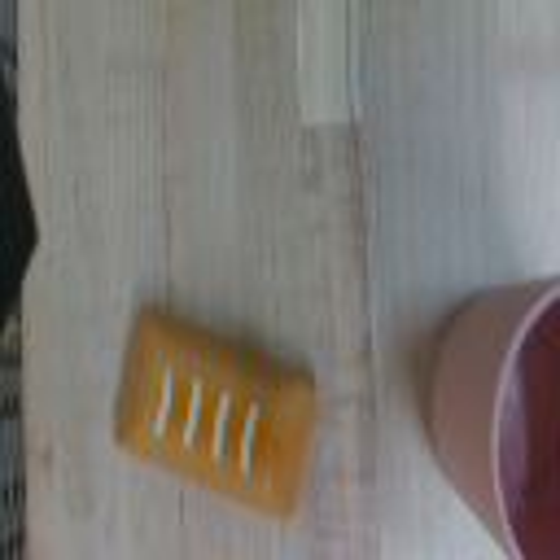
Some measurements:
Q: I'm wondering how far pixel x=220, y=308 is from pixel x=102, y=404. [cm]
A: Roughly 7.3 centimeters.
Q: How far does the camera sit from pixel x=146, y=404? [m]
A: Maybe 0.264 meters.
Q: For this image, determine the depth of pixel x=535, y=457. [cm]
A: About 26.5 centimeters.
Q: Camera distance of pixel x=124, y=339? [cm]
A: Somewhere near 28.5 centimeters.
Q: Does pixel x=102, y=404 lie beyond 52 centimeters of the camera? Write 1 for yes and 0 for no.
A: 0
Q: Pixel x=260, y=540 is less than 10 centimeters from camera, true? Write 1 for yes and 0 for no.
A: 0
